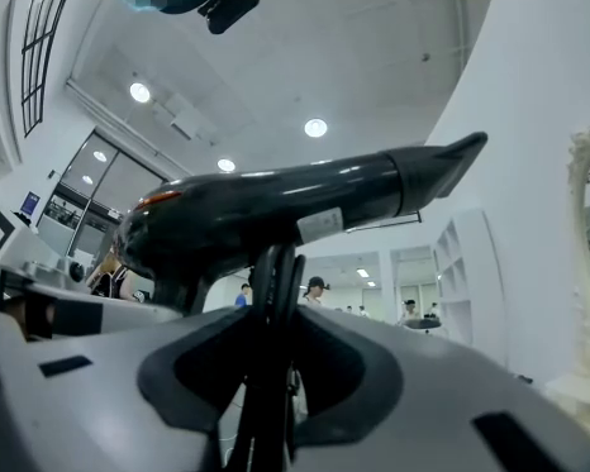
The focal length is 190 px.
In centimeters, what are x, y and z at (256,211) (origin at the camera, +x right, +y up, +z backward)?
(-2.3, 1.4, -11.1)

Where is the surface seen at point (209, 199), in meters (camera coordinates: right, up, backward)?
(-0.053, 0.022, -0.108)

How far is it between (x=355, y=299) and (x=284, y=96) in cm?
612.3

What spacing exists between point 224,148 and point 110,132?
325.3cm

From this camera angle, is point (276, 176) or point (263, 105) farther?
point (263, 105)

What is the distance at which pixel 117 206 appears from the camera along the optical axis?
4.09m

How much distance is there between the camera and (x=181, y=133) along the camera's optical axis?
379.8 centimetres

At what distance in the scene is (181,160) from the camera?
524.4cm

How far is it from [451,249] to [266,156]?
16.881 feet

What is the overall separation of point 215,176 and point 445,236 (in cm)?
202.7

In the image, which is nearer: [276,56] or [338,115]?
[276,56]

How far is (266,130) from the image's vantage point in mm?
4538

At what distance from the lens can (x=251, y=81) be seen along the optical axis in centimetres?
333.6

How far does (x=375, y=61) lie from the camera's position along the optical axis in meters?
2.83

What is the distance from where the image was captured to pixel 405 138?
4375 millimetres

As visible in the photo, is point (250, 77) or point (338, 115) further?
point (338, 115)

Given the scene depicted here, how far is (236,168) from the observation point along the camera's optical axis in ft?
19.20
